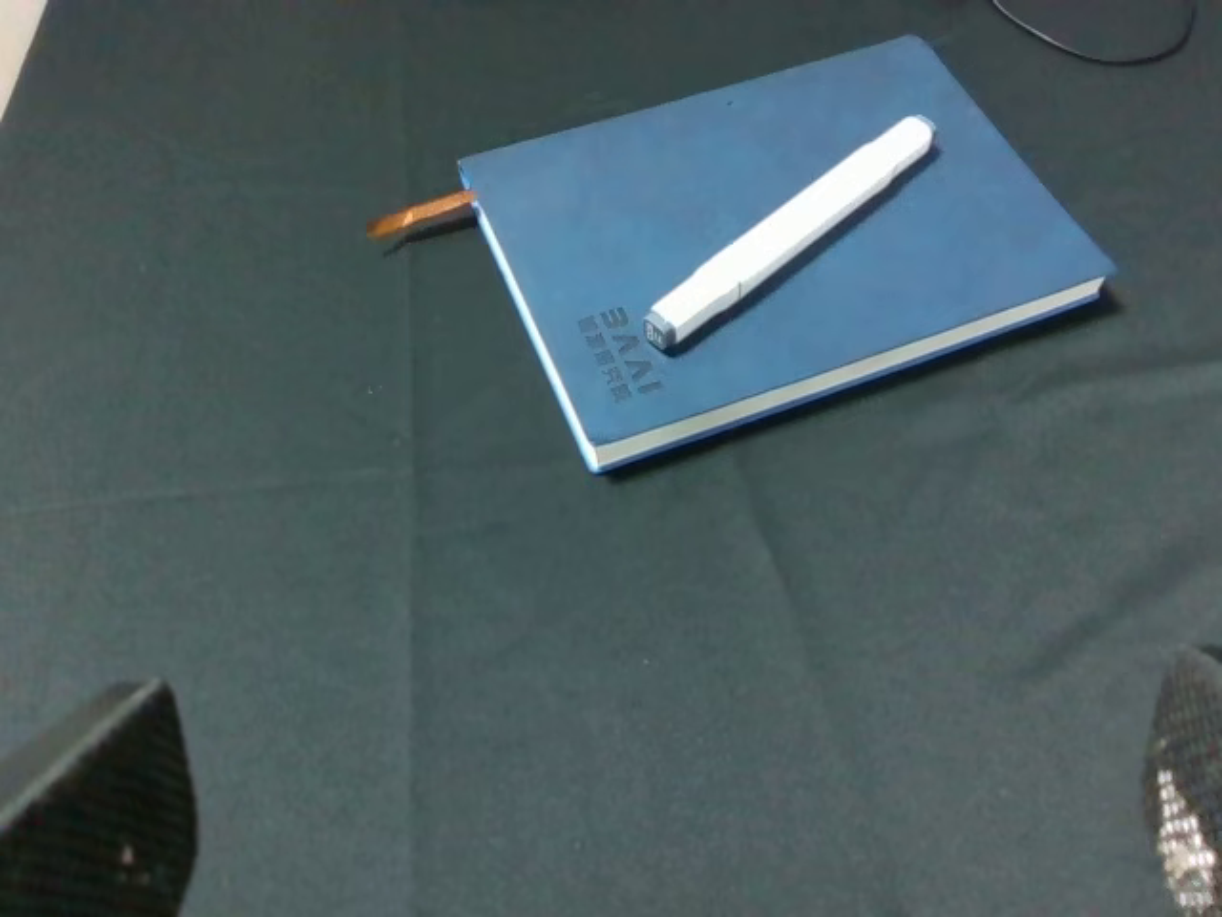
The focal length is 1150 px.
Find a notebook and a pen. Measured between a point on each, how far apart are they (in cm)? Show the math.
Notebook: at (631, 213), depth: about 44.5 cm
Pen: at (793, 234), depth: about 42.3 cm
Offset across the image: about 6.0 cm
Depth offset = 44.5 - 42.3 = 2.2 cm
Total distance = sqrt(offset across the image^2 + depth offset^2) = sqrt(6.0^2 + 2.2^2) = 6.4 cm
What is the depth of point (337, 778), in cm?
34.1
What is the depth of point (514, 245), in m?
0.436
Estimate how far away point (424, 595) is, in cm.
37.4
